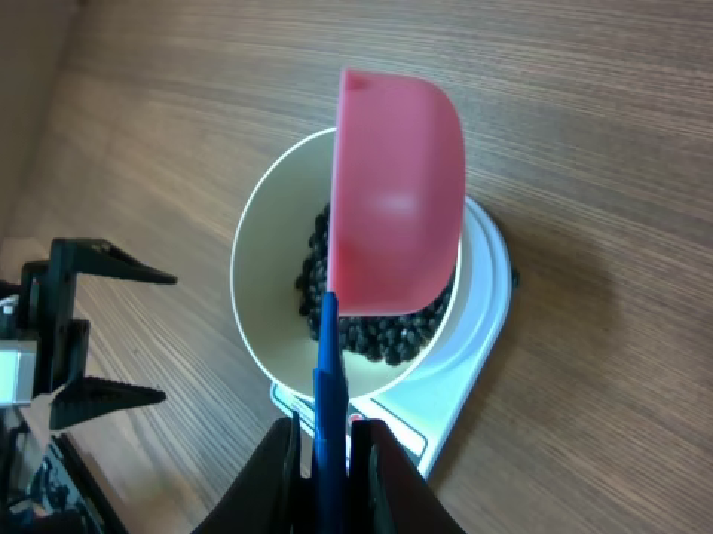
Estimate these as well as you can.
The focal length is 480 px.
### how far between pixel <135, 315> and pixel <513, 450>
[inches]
roughly 17.9 in

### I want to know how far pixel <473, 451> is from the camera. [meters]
roughly 0.332 m

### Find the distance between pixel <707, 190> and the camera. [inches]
roughly 10.9 in

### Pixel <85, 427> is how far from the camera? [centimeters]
roughly 60.9 cm

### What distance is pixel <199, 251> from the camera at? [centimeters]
roughly 51.8 cm

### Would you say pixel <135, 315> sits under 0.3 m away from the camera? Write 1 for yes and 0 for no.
0

